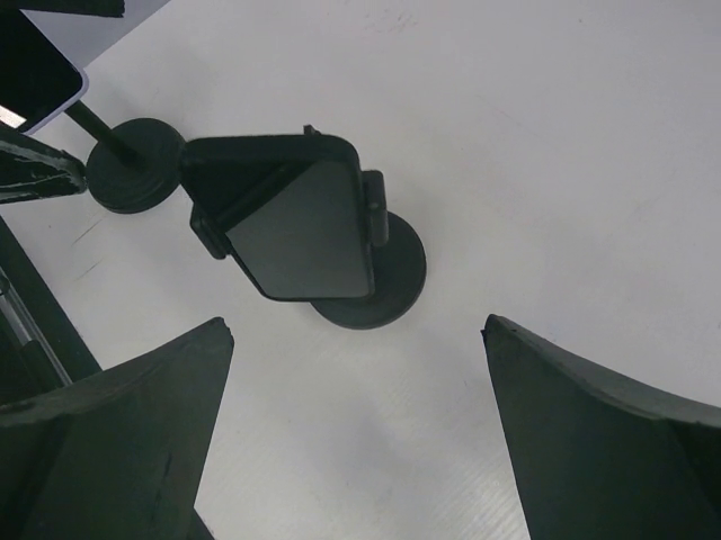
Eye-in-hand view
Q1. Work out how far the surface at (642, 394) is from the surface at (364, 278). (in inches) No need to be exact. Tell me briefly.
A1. Approximately 7 in.

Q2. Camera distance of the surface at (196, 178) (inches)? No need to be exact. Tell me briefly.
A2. The camera is 7 in from the surface at (196, 178).

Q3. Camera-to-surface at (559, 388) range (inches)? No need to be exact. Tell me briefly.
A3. Around 4 in.

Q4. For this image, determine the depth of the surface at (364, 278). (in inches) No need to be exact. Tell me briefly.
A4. That's 10 in.

